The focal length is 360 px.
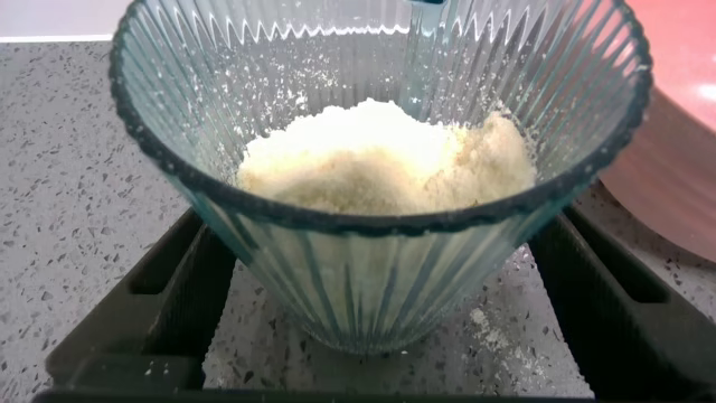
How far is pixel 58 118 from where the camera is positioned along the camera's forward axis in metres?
0.204

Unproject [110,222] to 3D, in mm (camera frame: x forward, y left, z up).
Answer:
(165, 111, -10)

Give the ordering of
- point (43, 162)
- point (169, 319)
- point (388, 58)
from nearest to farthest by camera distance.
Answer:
1. point (169, 319)
2. point (388, 58)
3. point (43, 162)

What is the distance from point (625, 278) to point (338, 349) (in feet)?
0.300

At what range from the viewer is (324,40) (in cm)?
11.6

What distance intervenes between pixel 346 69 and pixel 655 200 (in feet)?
0.371

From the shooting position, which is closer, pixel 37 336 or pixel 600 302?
pixel 600 302

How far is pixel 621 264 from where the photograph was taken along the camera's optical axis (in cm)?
8.2

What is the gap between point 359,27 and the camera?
0.115 meters

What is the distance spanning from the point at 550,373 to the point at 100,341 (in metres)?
0.136

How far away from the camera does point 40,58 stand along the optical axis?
0.234 m

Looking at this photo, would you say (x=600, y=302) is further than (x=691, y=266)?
No

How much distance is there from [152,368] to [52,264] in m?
0.133

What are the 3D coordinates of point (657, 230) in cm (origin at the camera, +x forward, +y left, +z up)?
(13.4, -11.5, -1.1)

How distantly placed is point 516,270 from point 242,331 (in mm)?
112

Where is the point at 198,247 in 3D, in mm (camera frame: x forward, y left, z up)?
(85, 36, -11)

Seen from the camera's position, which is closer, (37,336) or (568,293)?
(568,293)

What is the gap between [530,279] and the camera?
0.145 m

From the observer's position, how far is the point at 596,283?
3.12 inches

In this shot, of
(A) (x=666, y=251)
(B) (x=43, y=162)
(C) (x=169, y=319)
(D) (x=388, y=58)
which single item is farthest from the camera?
(B) (x=43, y=162)

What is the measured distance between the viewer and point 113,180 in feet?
0.584

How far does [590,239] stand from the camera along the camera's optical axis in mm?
90

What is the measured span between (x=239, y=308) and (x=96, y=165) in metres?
0.114
